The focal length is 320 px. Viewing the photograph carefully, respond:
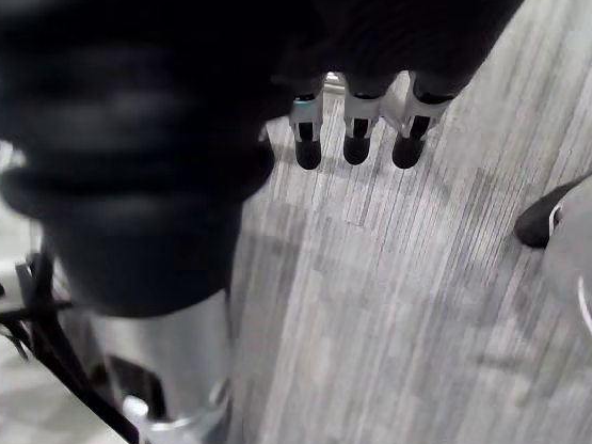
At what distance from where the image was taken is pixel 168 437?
0.116 meters

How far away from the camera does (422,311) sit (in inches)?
21.79

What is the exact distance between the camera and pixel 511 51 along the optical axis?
1.518 ft

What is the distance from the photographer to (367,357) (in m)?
0.603

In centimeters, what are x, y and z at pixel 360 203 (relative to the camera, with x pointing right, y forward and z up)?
(11.3, 57.4, 3.3)

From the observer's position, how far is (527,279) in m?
0.487

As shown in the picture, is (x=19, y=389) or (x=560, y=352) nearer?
(x=560, y=352)

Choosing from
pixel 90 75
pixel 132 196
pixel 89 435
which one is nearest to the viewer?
pixel 90 75

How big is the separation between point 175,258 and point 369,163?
0.514 m

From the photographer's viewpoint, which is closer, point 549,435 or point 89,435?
point 549,435

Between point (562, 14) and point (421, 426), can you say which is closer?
point (562, 14)

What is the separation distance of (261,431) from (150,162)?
822 mm

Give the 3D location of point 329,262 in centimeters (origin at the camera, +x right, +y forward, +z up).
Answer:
(6.2, 61.0, -7.6)

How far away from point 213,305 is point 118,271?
28 mm

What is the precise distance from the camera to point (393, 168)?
544 mm

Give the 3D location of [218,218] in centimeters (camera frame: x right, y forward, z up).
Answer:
(-1.9, 8.0, 0.1)

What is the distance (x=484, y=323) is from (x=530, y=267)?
11.4 centimetres

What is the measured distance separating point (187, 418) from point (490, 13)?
14.2 cm

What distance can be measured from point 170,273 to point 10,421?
1174mm

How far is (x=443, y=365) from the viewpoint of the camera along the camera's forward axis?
551mm

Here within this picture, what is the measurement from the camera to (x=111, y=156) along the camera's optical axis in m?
0.065

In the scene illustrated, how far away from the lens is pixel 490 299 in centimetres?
51.0

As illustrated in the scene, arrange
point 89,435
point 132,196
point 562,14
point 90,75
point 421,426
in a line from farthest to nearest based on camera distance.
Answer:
point 89,435 → point 421,426 → point 562,14 → point 132,196 → point 90,75
